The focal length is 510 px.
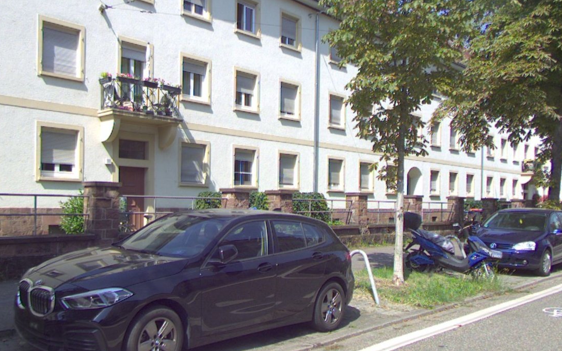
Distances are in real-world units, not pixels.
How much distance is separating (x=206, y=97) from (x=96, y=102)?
4780mm

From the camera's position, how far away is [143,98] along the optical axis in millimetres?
16173

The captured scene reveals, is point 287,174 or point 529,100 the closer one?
point 529,100

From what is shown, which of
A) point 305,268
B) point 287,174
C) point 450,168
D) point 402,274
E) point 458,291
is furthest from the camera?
point 450,168

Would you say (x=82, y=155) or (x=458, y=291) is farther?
(x=82, y=155)

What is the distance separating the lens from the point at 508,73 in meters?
15.0

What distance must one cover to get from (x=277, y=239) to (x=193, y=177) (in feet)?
44.2

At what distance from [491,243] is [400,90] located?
361 cm

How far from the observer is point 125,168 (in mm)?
16683

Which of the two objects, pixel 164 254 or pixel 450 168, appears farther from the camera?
pixel 450 168

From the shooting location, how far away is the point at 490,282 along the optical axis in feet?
33.3

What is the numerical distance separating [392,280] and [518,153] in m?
39.7

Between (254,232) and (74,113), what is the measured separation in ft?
37.7

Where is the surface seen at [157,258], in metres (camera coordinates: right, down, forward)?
(-1.18, 0.76, 4.73)

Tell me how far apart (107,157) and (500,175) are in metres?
34.0

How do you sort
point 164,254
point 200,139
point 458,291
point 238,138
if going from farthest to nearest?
point 238,138 > point 200,139 > point 458,291 > point 164,254

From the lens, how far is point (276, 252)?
223 inches

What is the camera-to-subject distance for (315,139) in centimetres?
2430

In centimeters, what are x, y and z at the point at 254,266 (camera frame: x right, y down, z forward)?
(-28, 90, 525)

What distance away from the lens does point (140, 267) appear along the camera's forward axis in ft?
14.6

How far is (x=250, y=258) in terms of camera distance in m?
5.37

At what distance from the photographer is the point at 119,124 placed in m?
16.3

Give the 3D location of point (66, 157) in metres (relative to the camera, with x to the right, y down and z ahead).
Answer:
(-6.57, -0.54, 15.01)
